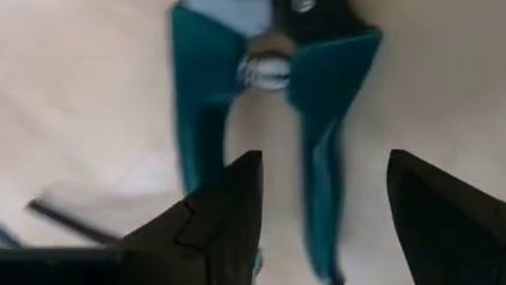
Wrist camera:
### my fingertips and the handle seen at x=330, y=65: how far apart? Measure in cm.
2.7 cm

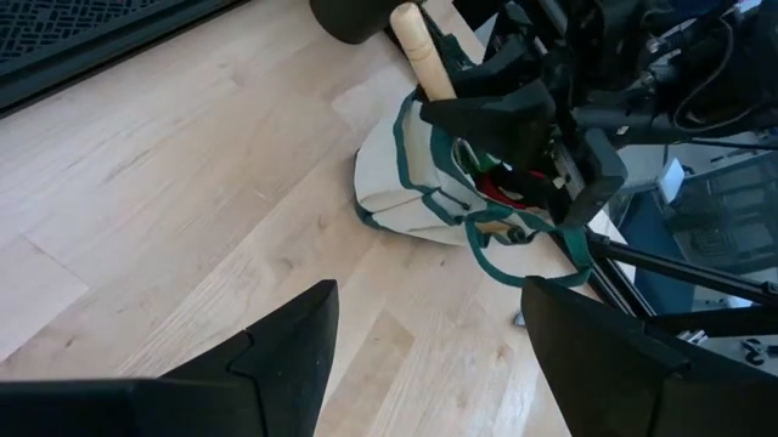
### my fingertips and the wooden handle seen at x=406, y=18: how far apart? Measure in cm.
15.9 cm

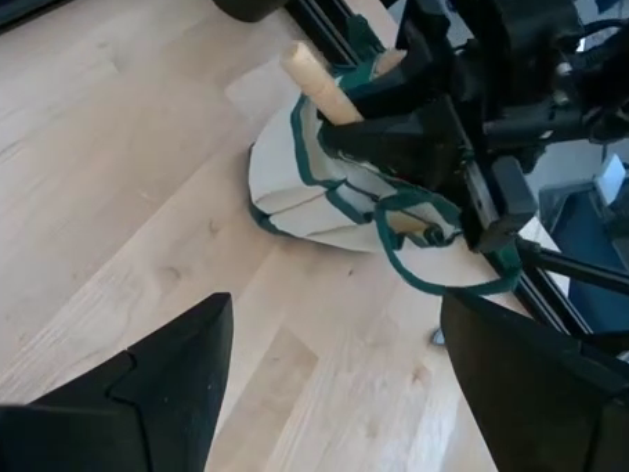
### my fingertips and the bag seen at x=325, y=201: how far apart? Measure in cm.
23.6 cm

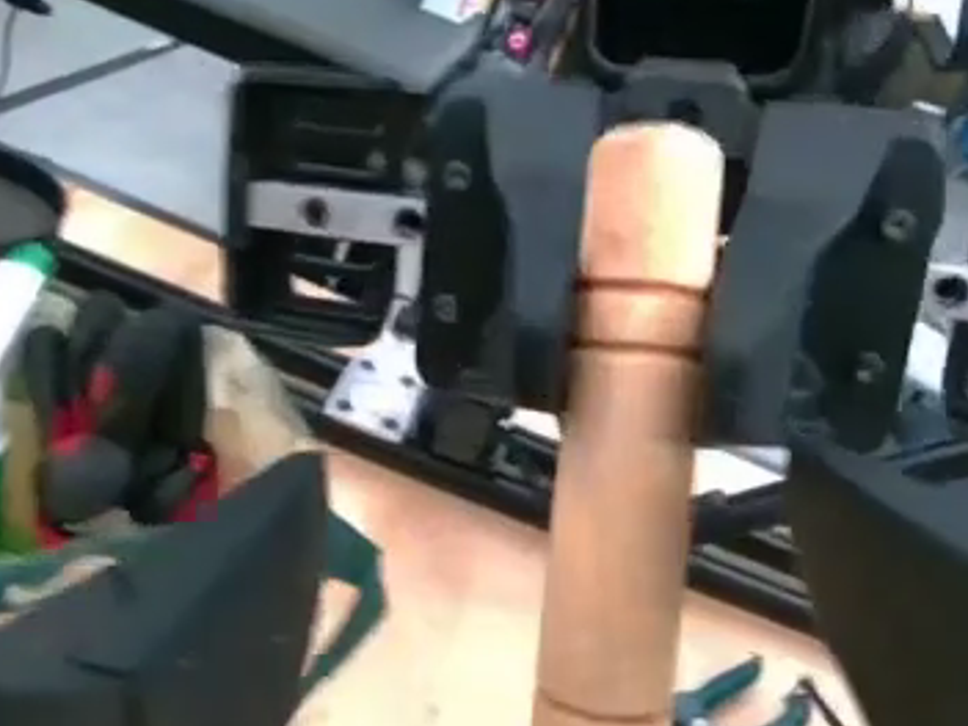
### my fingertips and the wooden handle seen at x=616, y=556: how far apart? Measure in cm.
1.4 cm

